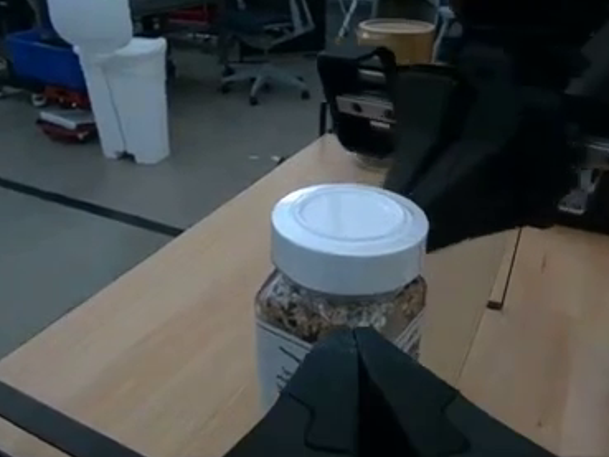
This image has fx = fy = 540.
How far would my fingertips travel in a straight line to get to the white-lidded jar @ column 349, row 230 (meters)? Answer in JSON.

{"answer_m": 0.045}

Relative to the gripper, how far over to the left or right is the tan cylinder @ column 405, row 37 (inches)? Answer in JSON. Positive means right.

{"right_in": 2.4}

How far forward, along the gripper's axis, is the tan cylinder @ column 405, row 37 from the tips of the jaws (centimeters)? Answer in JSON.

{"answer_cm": 32.4}

